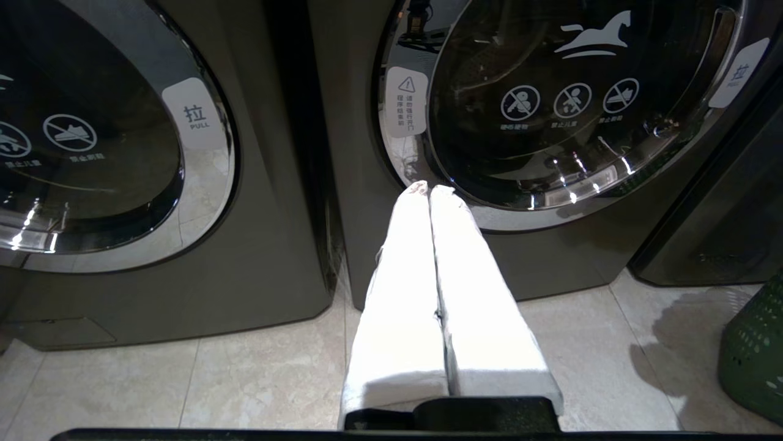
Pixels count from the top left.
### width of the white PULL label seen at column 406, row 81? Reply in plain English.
My estimate is 53 millimeters.

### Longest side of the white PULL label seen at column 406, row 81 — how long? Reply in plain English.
It's about 90 millimeters long.

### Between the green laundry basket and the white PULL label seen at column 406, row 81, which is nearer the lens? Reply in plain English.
The white PULL label is closest.

